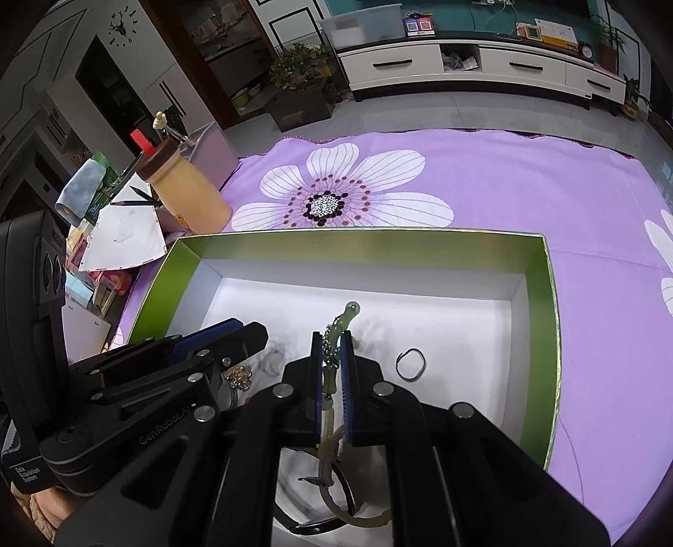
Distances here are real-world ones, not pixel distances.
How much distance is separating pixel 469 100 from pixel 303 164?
4.648 ft

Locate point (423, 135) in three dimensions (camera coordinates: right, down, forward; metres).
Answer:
(0.118, -0.180, 0.289)

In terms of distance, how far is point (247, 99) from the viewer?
2.534 m

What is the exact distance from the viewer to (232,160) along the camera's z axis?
401mm

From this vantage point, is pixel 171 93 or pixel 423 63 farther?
pixel 171 93

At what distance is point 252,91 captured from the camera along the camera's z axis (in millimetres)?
2591

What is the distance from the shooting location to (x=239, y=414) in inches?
2.66

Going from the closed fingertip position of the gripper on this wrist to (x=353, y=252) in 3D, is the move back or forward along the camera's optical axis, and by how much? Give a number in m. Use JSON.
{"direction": "forward", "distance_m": 0.027}

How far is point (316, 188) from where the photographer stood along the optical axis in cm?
29.5

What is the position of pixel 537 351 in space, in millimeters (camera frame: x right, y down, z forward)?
(98, 37, 91)

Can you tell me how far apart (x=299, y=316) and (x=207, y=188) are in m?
0.212

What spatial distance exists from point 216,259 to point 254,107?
9.331 feet

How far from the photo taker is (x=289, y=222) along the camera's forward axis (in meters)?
0.277

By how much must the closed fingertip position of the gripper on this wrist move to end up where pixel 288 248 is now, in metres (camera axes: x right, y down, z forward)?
(-0.031, -0.054, 0.043)

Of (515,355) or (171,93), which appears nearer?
(515,355)

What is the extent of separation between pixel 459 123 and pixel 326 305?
1283mm

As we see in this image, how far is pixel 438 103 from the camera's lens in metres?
1.156

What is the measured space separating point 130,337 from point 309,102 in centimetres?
161.0

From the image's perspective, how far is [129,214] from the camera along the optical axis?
32.9cm

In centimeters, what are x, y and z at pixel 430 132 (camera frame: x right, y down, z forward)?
(13.0, -18.7, 28.8)

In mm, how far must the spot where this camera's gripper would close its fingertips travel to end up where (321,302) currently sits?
79

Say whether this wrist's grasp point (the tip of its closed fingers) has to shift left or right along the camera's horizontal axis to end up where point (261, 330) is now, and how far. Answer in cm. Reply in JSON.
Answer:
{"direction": "left", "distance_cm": 4.5}

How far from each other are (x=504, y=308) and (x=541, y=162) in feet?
0.658

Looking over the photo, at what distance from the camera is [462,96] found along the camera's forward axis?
1138 millimetres

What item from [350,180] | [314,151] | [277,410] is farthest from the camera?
[314,151]

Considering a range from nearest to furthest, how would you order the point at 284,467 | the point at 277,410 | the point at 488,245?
the point at 277,410
the point at 488,245
the point at 284,467

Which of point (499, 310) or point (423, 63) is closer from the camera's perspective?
point (499, 310)
